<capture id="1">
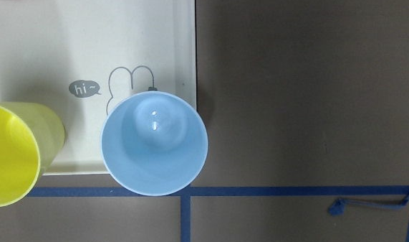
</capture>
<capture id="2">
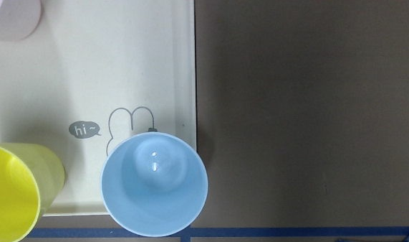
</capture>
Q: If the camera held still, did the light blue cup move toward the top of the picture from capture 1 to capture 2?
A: no
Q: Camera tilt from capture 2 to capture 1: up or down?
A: down
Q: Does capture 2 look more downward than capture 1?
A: no
